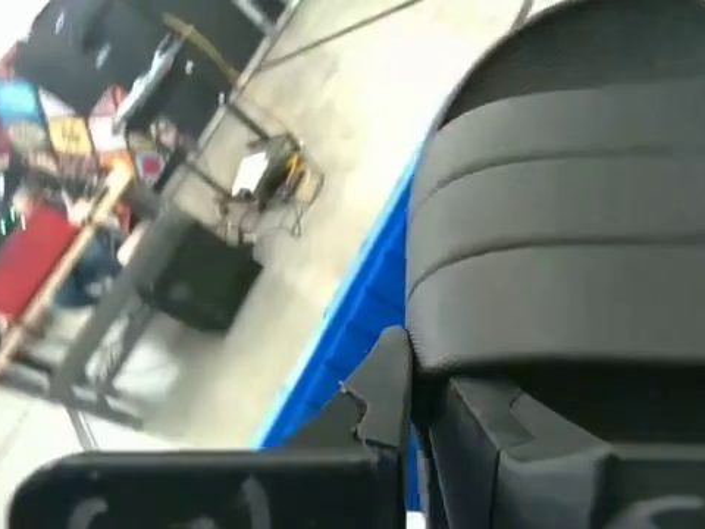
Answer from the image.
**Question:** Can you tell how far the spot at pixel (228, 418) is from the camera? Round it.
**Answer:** 228 centimeters

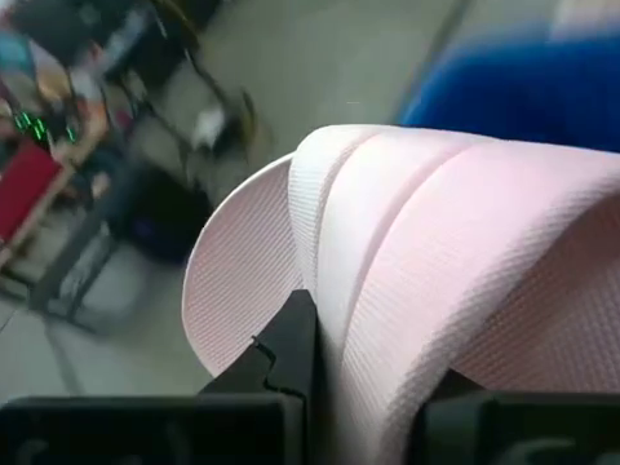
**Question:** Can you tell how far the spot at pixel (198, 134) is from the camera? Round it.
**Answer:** 327 centimeters

